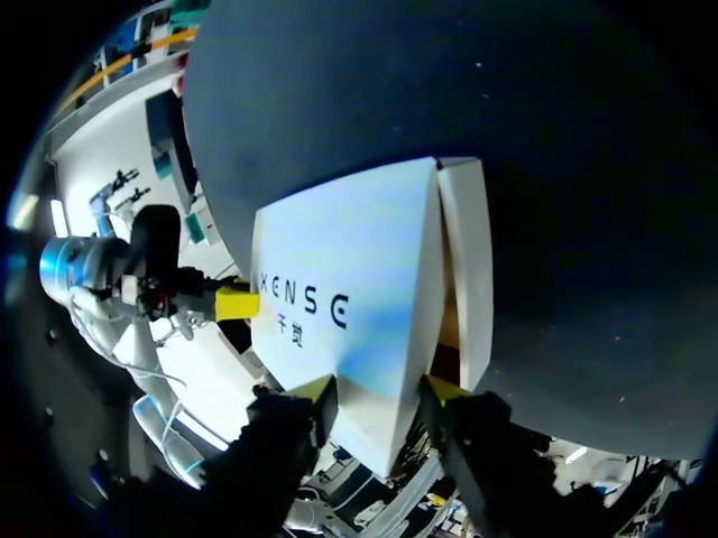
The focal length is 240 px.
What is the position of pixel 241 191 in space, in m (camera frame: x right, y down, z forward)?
(-0.208, -0.151, 0.300)

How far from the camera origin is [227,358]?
2.766 metres

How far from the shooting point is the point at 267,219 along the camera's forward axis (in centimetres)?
18.5

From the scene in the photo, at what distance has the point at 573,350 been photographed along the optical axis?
10.2cm

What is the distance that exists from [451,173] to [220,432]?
173.41 inches

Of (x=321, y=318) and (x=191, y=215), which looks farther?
(x=191, y=215)

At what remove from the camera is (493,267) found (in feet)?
0.389

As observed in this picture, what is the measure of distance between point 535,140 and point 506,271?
71mm

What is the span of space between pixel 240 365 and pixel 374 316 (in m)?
3.649

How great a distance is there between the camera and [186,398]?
2305mm

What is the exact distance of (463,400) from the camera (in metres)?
0.082

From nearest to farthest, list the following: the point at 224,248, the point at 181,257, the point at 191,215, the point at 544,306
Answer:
the point at 544,306, the point at 191,215, the point at 181,257, the point at 224,248

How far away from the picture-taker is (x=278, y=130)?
16.8 cm

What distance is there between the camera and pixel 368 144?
12.5 cm

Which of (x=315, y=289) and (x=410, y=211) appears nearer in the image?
(x=410, y=211)

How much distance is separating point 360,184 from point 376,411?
10.7cm

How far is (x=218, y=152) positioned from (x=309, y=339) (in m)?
0.396

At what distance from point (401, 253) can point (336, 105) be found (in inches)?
4.65

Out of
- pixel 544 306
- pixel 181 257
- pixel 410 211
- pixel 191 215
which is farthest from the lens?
pixel 181 257

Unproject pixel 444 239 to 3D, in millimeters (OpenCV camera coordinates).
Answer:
(27, -19, 87)

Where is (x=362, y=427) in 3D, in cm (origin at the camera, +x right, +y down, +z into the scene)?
(-0.7, 7.6, 11.2)

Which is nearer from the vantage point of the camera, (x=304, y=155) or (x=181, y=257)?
(x=304, y=155)

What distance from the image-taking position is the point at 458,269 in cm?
8.9
